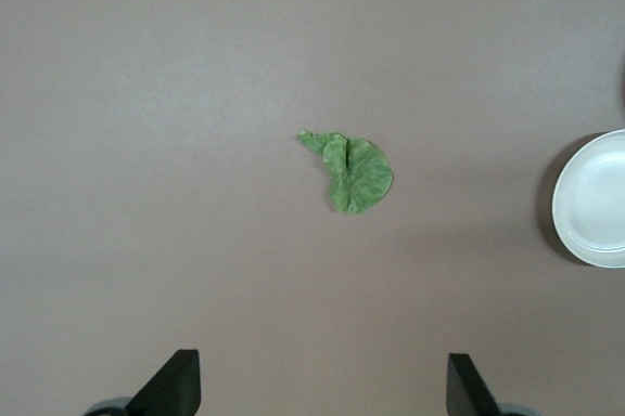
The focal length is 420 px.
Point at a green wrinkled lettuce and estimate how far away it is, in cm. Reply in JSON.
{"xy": [358, 167], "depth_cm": 60.0}
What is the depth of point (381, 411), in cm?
68.9
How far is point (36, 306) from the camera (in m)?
0.661
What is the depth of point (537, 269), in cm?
63.4
